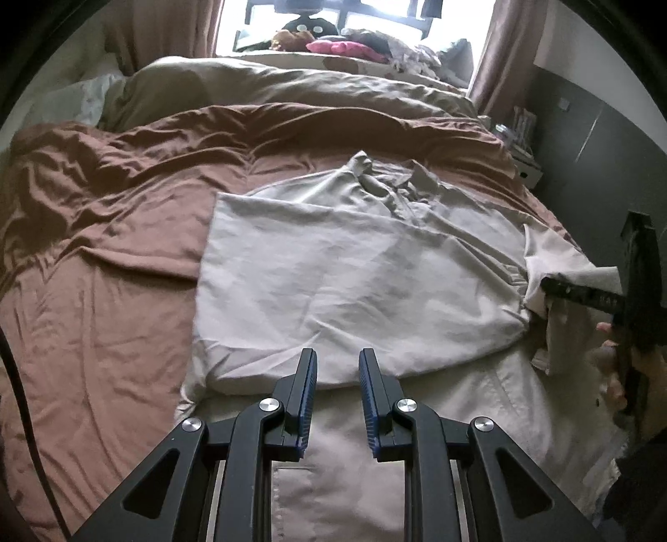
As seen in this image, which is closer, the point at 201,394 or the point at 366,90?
the point at 201,394

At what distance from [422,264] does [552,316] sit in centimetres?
19.6

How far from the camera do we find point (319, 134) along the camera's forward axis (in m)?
0.50

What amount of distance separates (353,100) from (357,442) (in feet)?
2.77

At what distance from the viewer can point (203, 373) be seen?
0.19 m

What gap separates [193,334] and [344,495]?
0.19 m

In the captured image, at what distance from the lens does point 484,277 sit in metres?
0.33

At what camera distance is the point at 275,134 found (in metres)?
0.48

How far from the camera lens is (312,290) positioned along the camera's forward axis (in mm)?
271

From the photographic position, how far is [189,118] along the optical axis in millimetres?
451

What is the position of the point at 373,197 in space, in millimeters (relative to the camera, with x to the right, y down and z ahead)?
(66, -149, 398)

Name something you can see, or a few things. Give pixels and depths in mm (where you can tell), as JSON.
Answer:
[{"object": "brown bed sheet", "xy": [104, 292]}, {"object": "large beige zip-neck garment", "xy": [354, 259], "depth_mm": 307}, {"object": "rumpled beige duvet", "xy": [292, 84], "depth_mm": 618}, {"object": "grey wall", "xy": [584, 159]}]

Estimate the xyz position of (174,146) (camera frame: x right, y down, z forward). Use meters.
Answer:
(-0.359, -0.320, 0.425)

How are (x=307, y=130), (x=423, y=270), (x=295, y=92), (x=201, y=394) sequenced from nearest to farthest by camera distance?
(x=201, y=394)
(x=423, y=270)
(x=307, y=130)
(x=295, y=92)

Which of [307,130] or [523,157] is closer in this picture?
[307,130]

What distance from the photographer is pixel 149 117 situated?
460 mm

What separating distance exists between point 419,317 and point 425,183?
1.031 ft

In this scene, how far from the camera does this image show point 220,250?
28.4cm
